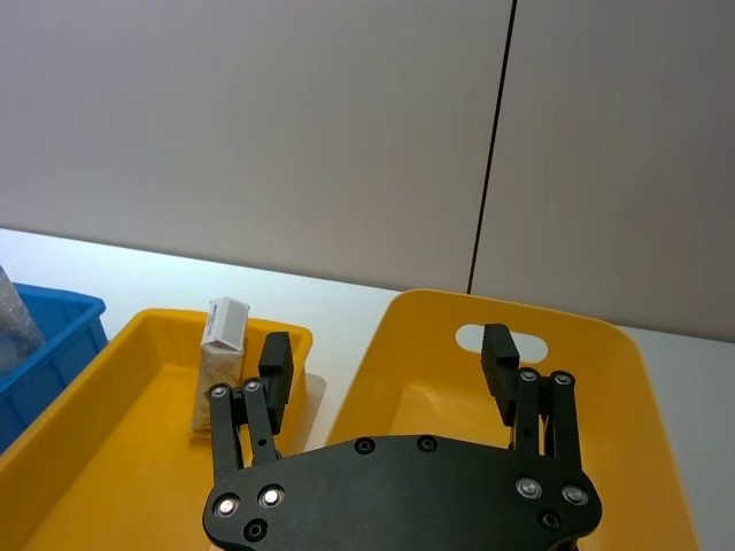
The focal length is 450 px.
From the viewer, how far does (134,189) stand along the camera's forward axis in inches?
24.03

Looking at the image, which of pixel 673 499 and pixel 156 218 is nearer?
pixel 673 499

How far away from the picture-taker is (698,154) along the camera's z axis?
0.425m

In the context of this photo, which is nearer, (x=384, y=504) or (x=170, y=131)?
(x=384, y=504)

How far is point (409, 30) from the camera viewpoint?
432 mm

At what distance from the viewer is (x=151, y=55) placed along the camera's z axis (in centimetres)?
49.8

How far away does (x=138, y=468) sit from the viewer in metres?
0.378

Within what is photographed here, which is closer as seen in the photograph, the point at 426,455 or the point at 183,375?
the point at 426,455

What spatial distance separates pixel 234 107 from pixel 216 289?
0.759 feet

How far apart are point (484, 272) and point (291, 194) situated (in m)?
0.261

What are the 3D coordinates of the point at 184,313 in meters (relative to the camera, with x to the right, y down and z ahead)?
(-0.180, 0.038, 0.438)

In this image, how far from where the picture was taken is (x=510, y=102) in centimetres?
44.6

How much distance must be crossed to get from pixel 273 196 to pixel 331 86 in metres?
0.160

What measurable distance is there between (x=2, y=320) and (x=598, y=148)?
1.913ft

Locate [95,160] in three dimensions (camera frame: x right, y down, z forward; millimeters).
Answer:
(-364, -153, 596)

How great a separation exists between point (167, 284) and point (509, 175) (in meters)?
0.452

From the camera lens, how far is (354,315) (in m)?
0.561

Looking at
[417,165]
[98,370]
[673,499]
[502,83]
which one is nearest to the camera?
[673,499]

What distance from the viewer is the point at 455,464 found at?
0.376 feet

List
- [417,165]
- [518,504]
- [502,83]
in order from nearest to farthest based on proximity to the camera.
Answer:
[518,504], [502,83], [417,165]

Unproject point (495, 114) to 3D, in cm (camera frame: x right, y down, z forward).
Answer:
(12.8, -16.4, 45.8)

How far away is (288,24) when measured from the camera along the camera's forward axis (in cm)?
45.4

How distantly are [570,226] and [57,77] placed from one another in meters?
0.629
